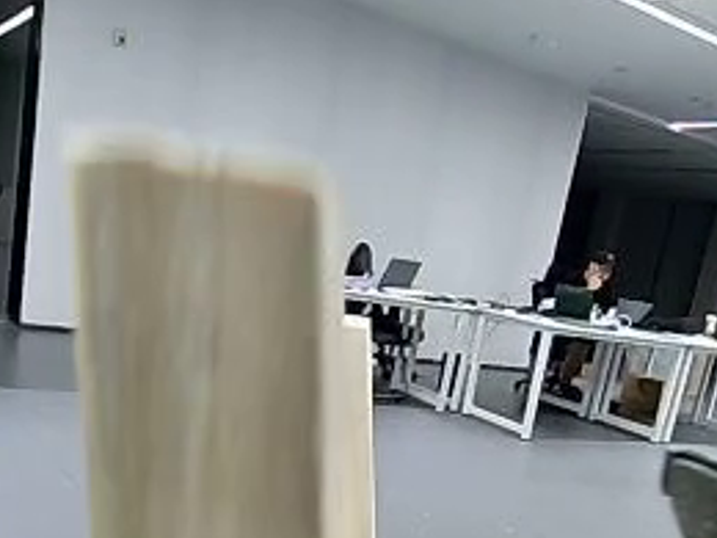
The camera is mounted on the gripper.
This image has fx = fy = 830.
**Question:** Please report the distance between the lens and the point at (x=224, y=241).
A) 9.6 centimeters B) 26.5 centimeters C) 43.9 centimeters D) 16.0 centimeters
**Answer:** A

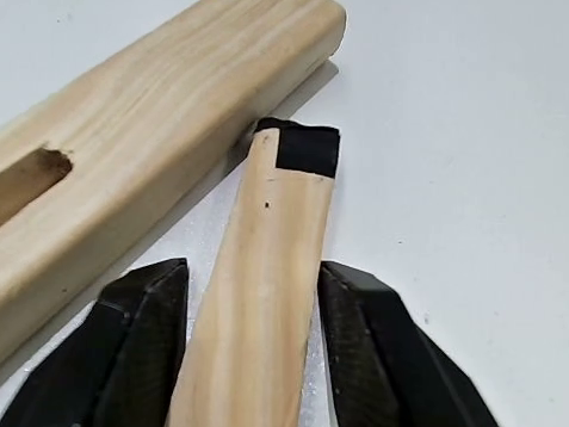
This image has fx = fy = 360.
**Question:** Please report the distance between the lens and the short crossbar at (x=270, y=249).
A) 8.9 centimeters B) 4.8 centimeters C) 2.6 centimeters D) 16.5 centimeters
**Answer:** A

